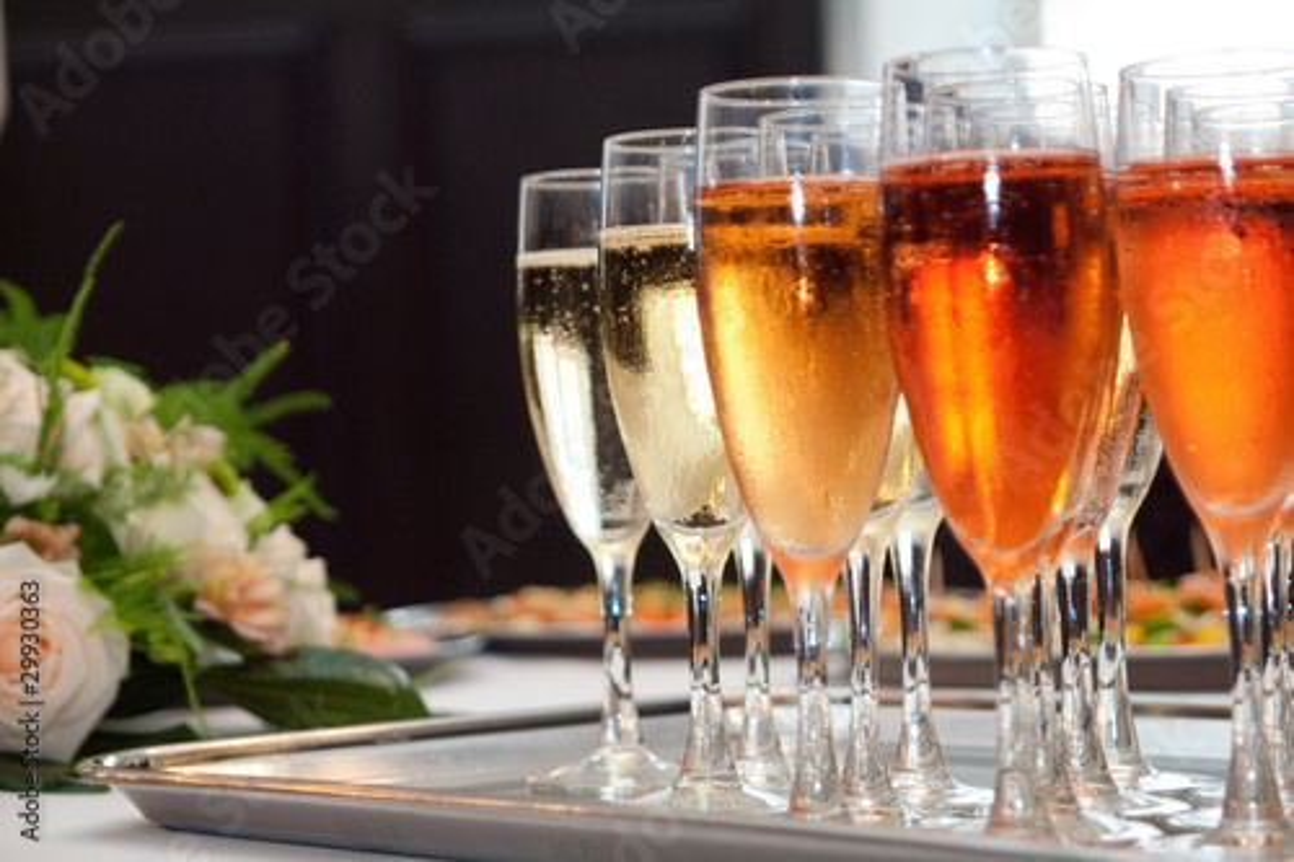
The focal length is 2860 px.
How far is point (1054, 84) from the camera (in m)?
0.76
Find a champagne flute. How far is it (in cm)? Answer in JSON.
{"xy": [997, 330], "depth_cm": 75.0}
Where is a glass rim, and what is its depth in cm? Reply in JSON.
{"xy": [982, 53], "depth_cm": 76.0}
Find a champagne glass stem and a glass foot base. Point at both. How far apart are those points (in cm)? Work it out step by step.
Champagne glass stem: at (1248, 715), depth ≈ 74.9 cm
Glass foot base: at (609, 775), depth ≈ 92.7 cm
Gap in the image plane ≈ 17.4 cm
Depth gap = 92.7 − 74.9 = 17.8 cm
Distance = √(gap in the image plane² + depth gap²) = √(17.4² + 17.8²) = 24.9 cm
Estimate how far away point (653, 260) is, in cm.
88.7
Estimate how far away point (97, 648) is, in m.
1.05
